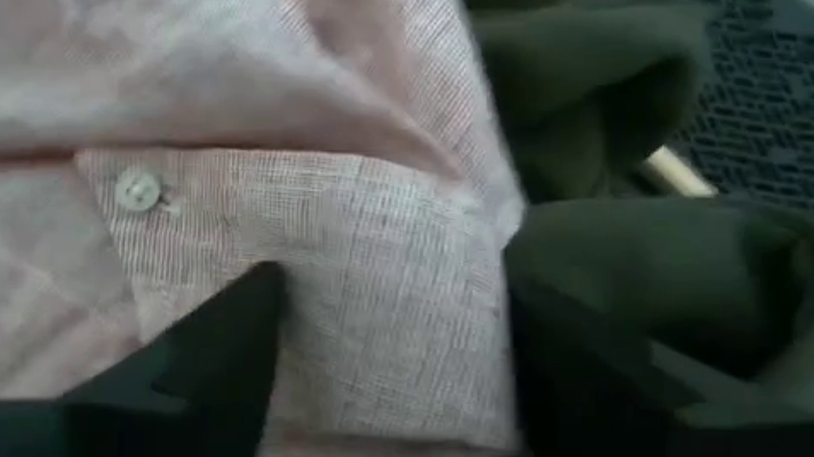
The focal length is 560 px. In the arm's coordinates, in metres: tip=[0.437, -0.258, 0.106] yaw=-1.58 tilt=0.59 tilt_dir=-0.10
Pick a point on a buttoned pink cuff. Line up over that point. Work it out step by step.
Buttoned pink cuff: pixel (304, 268)
Spot straight below the gripper: (391, 289)
Gap right in the image ≈ -0.017 m
Gap up in the image ≈ 0.003 m
Image right, in the arm's axes = (cos(yaw), sin(yaw)) = (cos(-1.58), sin(-1.58)) = (-0.009, -1.000)
Image up, in the arm's axes = (-sin(yaw), cos(yaw)) = (1.000, -0.009)
Move = gap right * image right + gap up * image up = -0.017 * (-0.009, -1.000) + 0.003 * (1.000, -0.009) = (0.003, 0.017) m
Goal = tip + move = (0.437, -0.258) + (0.003, 0.017) = (0.440, -0.241) m
Distance to move = sqrt(0.003^2 + 0.017^2) = 0.017 m
Lined up before moving (within 0.02 m)? 0.017 < 0.02, so yes
